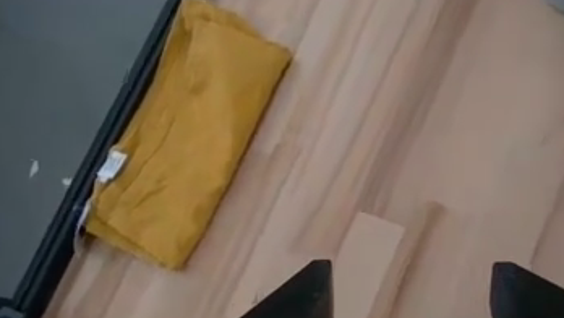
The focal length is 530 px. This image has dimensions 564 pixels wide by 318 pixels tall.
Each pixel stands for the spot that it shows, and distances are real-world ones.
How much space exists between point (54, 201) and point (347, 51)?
1.600m

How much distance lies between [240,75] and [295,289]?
0.403 metres

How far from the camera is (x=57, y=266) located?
1.701 ft

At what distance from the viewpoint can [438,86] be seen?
0.413 meters

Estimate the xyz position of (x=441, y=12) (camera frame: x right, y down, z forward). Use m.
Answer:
(0.135, -0.124, 0.436)

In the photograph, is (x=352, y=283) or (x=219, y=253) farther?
(x=219, y=253)

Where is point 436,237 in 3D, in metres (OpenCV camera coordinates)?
(0.114, 0.058, 0.371)

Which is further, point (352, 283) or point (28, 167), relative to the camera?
point (28, 167)

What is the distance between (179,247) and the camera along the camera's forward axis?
45.6cm

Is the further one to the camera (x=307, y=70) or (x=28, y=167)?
(x=28, y=167)

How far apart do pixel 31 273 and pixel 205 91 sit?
0.761 ft

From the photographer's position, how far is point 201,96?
0.500 meters

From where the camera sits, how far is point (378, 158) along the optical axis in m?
0.416

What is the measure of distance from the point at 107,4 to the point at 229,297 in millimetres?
1877

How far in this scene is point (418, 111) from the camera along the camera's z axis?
414mm

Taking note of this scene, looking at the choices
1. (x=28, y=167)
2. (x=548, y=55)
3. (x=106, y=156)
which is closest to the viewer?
(x=548, y=55)

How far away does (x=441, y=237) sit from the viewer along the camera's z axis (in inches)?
14.57

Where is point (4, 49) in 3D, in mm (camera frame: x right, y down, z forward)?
(-1066, -419, 2262)

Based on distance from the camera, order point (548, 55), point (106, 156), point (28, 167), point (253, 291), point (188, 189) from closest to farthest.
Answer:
1. point (548, 55)
2. point (253, 291)
3. point (188, 189)
4. point (106, 156)
5. point (28, 167)

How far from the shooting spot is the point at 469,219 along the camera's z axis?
365mm

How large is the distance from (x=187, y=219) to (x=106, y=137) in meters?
0.132

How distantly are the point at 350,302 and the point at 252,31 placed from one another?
0.271 m

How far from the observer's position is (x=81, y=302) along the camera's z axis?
1.654ft
